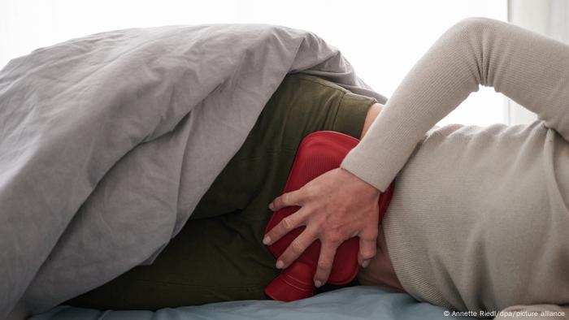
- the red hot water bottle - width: 15 centimetres.
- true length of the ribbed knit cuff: 7 centimetres.
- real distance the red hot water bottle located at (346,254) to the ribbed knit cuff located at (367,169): 14 centimetres.
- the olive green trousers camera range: 117 centimetres.
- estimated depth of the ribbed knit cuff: 109 centimetres.
